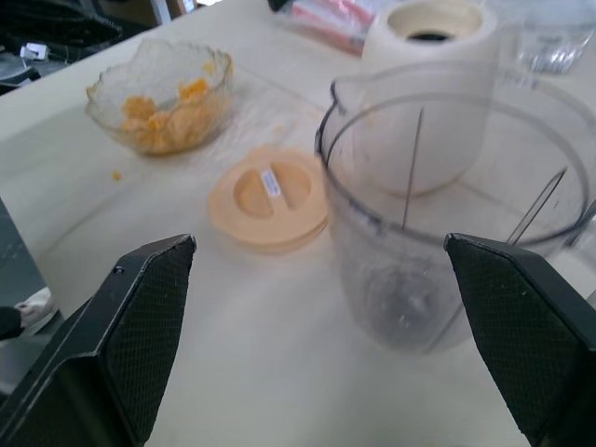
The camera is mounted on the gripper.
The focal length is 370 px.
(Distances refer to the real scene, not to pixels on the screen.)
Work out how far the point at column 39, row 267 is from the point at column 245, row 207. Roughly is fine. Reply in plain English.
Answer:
From the point at column 39, row 267 to the point at column 245, row 207 it is 21 cm.
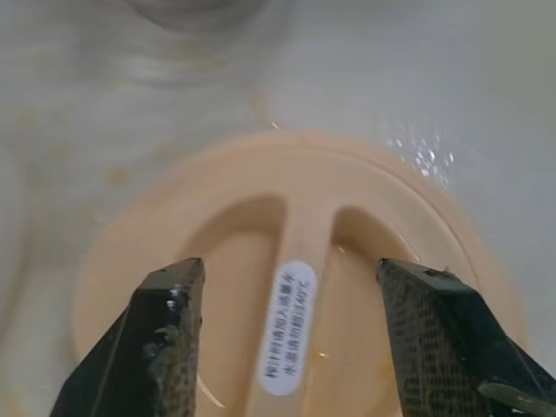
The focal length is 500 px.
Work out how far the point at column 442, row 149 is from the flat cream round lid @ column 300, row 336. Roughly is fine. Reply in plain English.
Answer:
From the point at column 442, row 149 to the flat cream round lid @ column 300, row 336 it is 8 cm.
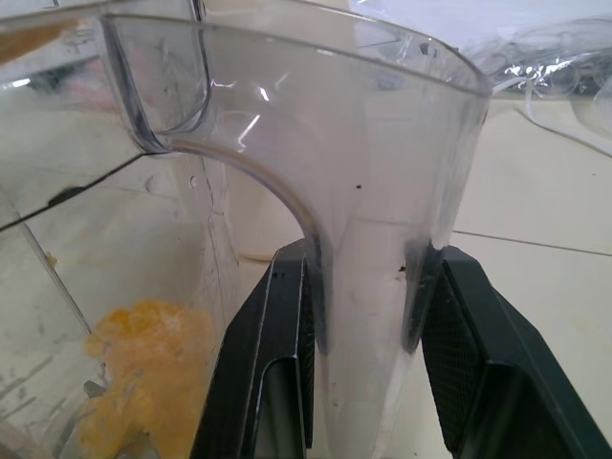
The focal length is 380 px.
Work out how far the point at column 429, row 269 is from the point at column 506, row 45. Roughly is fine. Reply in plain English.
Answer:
From the point at column 429, row 269 to the point at column 506, row 45 it is 47 cm.
